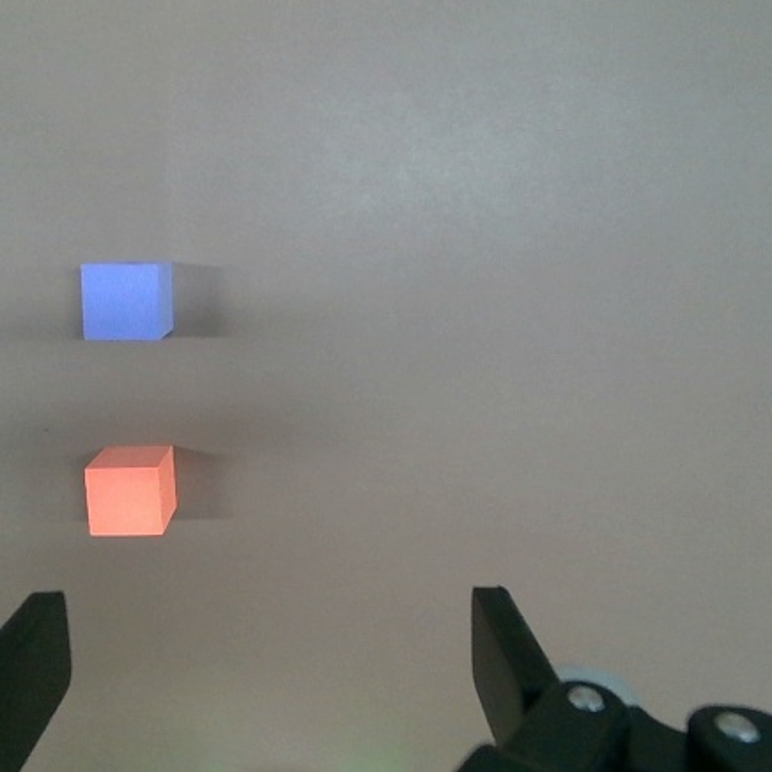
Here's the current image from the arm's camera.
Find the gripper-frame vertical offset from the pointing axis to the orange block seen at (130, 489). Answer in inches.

4.0 in down

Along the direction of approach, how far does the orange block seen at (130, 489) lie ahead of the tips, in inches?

About 15.5 in

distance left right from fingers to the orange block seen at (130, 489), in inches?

5.5 in to the left

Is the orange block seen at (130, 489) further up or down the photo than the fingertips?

Up

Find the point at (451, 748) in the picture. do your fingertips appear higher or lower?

Higher

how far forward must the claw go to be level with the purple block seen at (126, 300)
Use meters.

About 0.384 m

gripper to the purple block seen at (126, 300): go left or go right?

Left

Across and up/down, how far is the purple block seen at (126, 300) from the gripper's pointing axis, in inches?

5.3 in to the left / 2.2 in up

